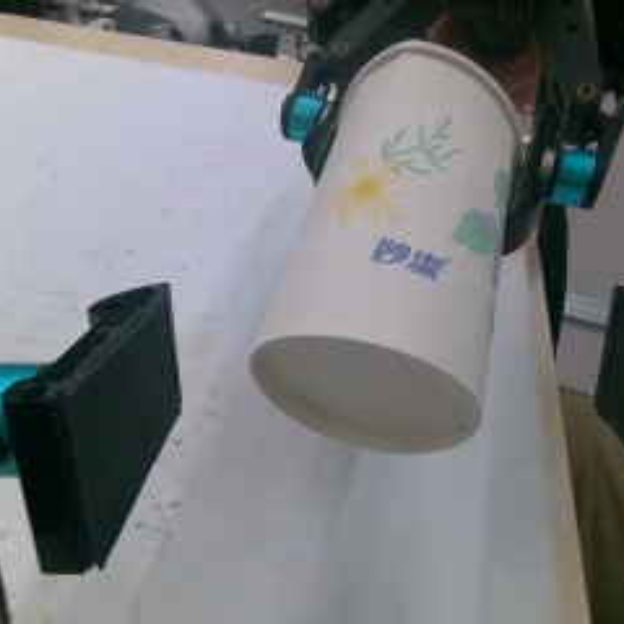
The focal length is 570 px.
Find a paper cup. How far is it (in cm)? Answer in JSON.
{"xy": [373, 336], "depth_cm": 11.2}
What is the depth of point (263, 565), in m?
0.198
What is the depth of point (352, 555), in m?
0.204
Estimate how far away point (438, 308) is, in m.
0.118
